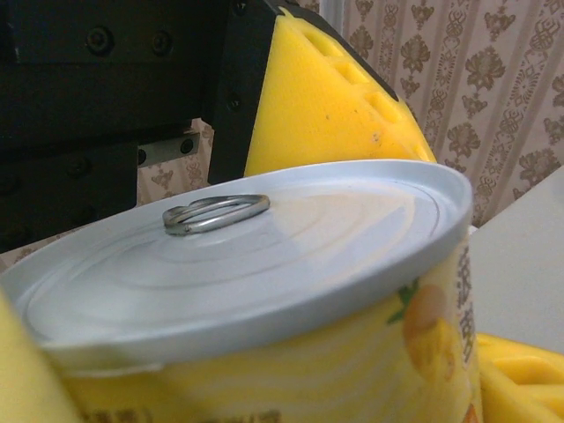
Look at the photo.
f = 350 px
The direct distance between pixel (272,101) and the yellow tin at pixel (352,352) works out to 7.3 cm.
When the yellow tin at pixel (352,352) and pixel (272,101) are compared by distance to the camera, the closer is the yellow tin at pixel (352,352).
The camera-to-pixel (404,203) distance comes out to 6.8 cm.
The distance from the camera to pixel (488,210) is 68.6 cm.
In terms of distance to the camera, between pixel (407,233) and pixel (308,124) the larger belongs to pixel (308,124).
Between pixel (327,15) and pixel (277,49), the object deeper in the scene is pixel (327,15).
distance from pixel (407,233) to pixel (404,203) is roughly 1.1 cm
